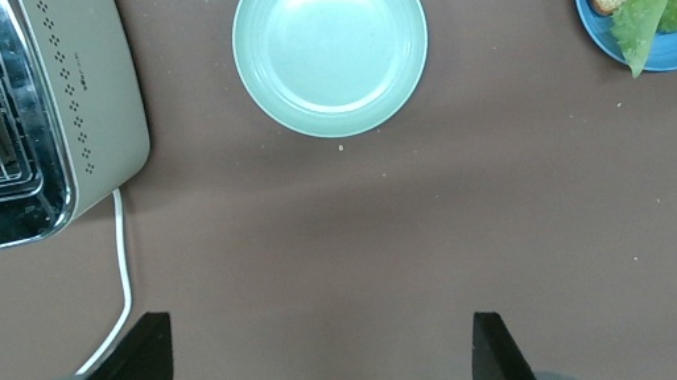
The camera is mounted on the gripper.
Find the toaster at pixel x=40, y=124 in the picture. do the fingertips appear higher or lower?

Lower.

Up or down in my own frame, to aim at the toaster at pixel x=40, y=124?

Up.

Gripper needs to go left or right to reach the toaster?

Left.

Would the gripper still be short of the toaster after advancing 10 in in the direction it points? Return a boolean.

False

